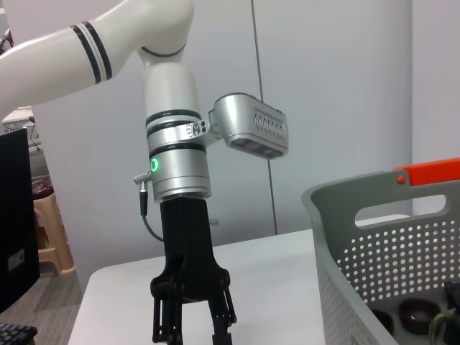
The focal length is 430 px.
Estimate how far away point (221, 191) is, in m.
0.806
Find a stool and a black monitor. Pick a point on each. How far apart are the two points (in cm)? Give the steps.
Stool: pixel (58, 254), depth ≈ 227.7 cm
Black monitor: pixel (19, 269), depth ≈ 90.6 cm
Gap across the image ≈ 51.7 cm
Depth gap = 227.7 − 90.6 = 137.1 cm
Straight-line distance = √(gap across the image² + depth gap²) = √(51.7² + 137.1²) = 146.5 cm
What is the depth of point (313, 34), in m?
0.728
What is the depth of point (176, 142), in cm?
44.8
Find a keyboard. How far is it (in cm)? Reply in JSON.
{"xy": [13, 334], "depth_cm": 91.9}
